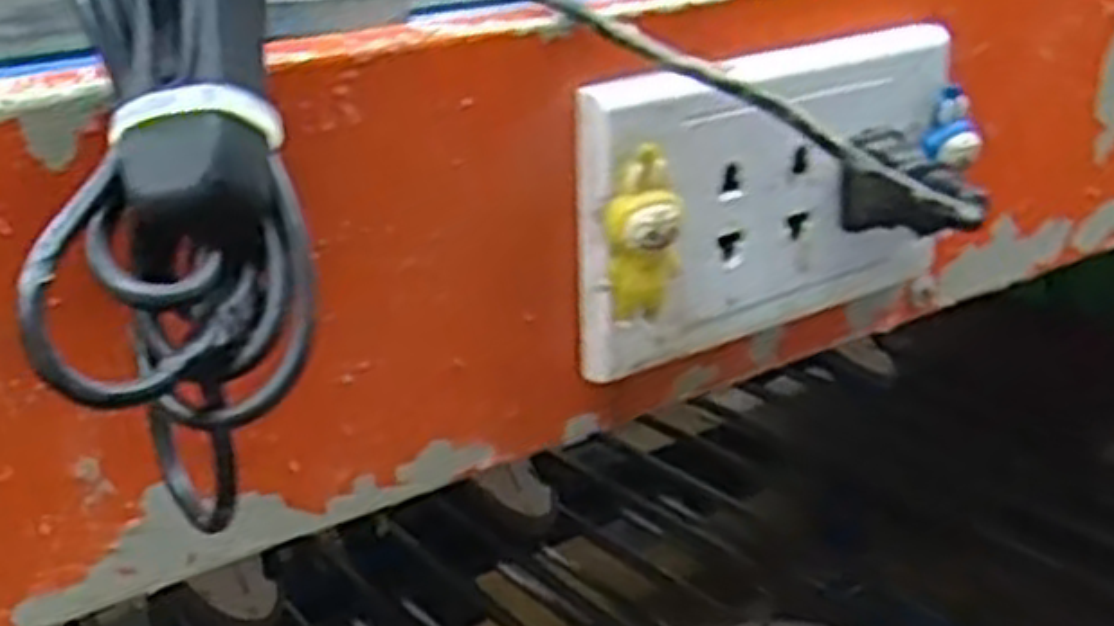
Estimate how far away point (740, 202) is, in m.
0.300
